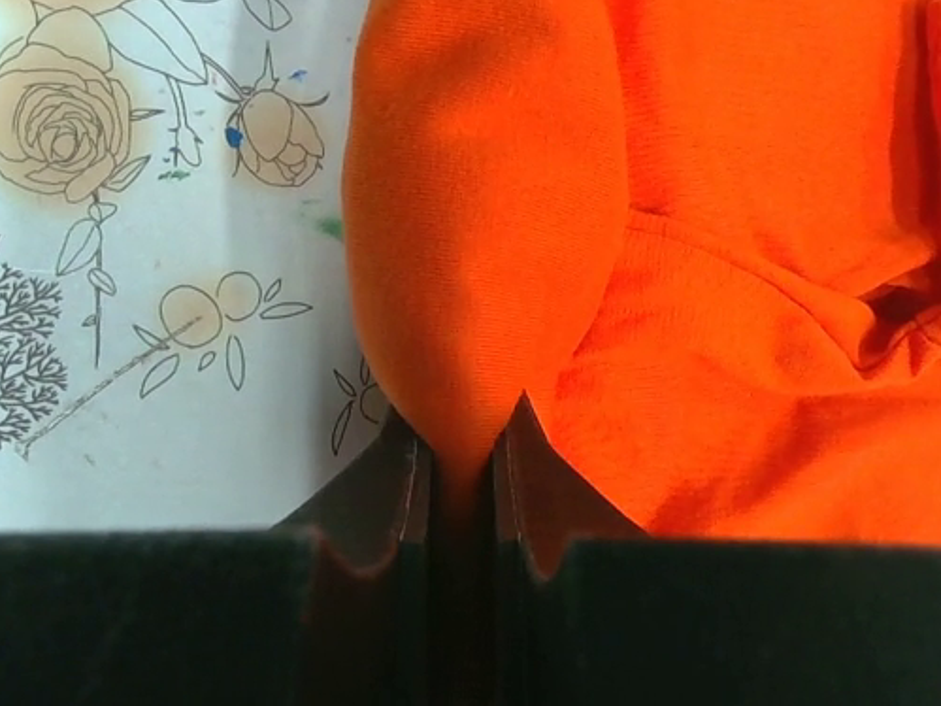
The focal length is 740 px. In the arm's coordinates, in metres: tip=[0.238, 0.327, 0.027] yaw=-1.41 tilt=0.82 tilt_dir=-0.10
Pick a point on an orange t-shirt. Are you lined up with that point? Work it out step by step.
Orange t-shirt: at (709, 174)
Where the gripper would land if lowered vertically: (454, 391)
Gap right in the picture ≈ 0.055 m
Gap up in the picture ≈ 0.047 m
Picture right, in the arm's axes = (cos(yaw), sin(yaw)) = (cos(-1.41), sin(-1.41)) = (0.160, -0.987)
Picture up, in the arm's axes = (-sin(yaw), cos(yaw)) = (0.987, 0.160)
Move = gap right × picture right + gap up × picture up = 0.055 × (0.160, -0.987) + 0.047 × (0.987, 0.160) = (0.055, -0.047) m
Goal = tip + move = (0.238, 0.327) + (0.055, -0.047) = (0.293, 0.280) m
Length of the move = √(0.055² + (-0.047)²) = 0.072 m
Lined up (within 0.02 m)? 0.072 ≥ 0.02, so no
